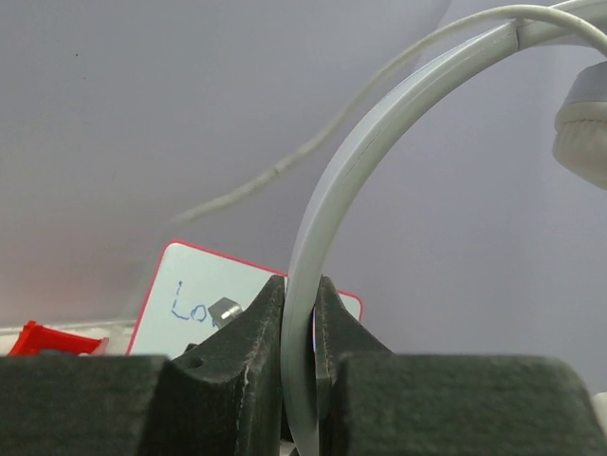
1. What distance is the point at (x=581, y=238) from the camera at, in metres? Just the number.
0.663
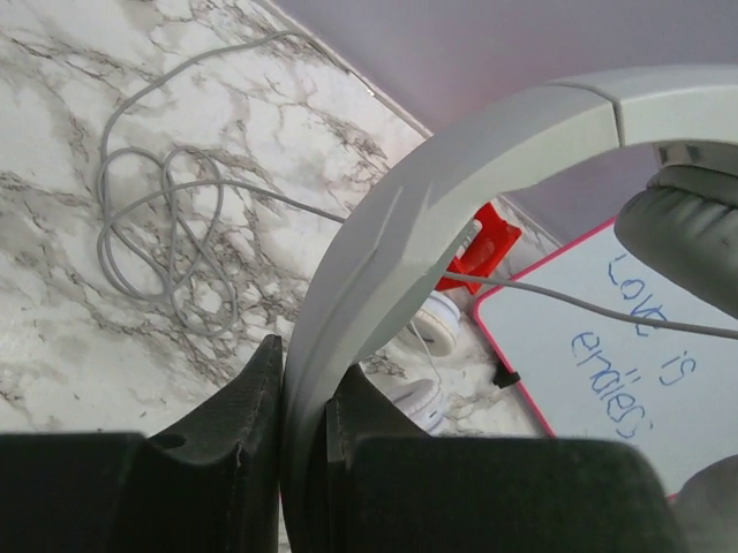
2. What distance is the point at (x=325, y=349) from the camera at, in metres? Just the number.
0.098
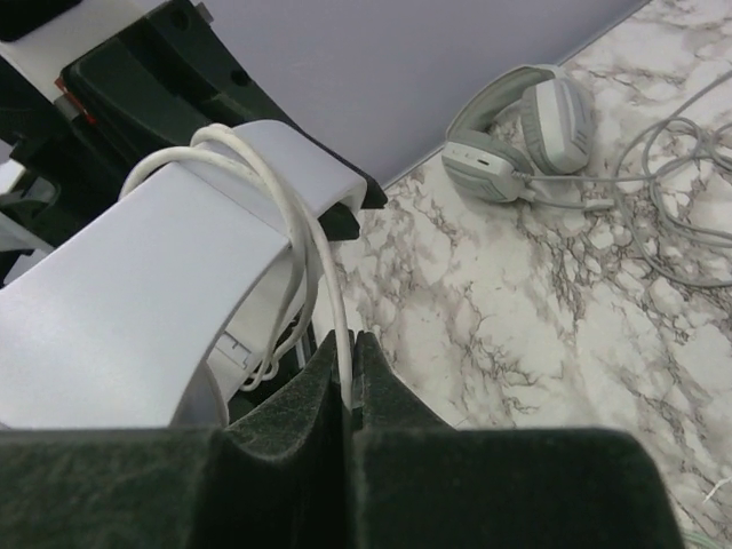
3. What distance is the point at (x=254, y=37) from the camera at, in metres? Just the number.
0.633
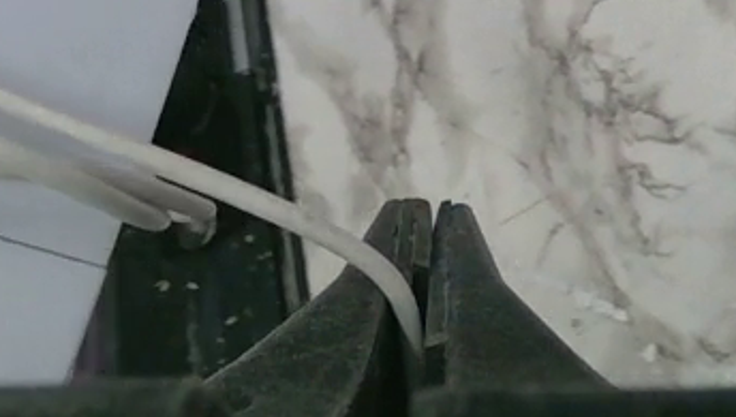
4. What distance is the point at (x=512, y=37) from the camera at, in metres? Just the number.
0.506
